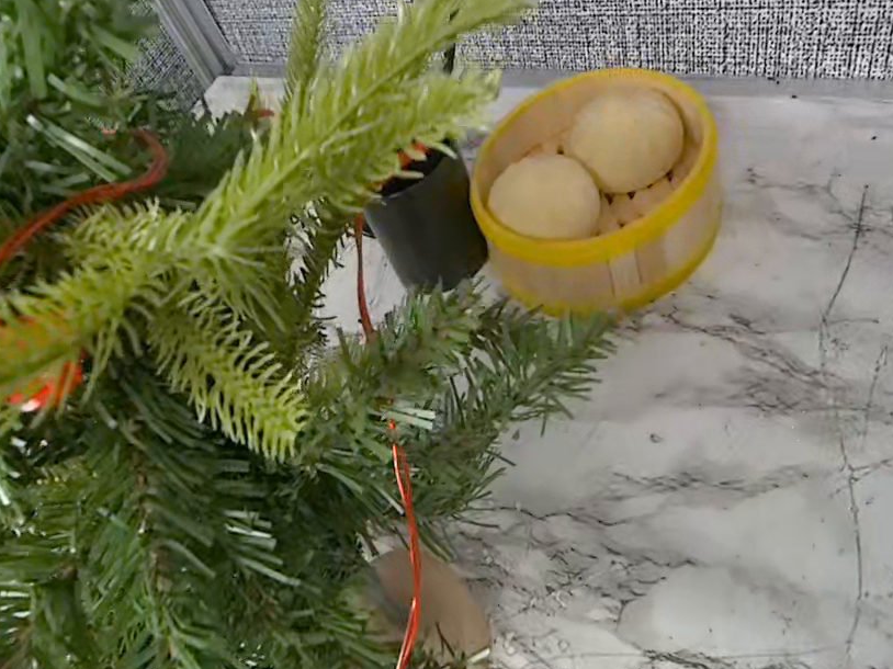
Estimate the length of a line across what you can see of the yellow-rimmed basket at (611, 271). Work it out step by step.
True span ≈ 15.9 cm
Opposite edges: (471, 202), (716, 181)
Span in pixels = √((716 - 471)² + (202 - 181)²) = 246 px
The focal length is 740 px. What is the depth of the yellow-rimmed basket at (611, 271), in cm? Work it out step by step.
Distance from the camera = focal length · true span / span in pixels = 740 · 15.9 / 246 = 47.8 cm
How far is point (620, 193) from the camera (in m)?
0.512
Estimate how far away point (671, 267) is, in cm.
48.1
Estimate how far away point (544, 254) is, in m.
0.473
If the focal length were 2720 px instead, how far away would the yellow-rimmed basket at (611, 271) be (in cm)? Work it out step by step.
Distance from the camera = focal length · true span / span in pixels = 2720 · 15.9 / 246 = 175.8 cm
